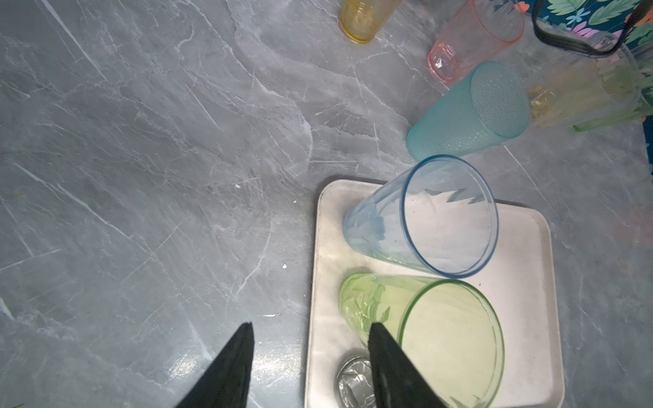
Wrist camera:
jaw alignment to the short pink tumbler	right: 21 centimeters, up: 13 centimeters
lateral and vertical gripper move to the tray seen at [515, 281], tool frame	right: 31 centimeters, down: 16 centimeters
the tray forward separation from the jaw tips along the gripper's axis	20 centimeters
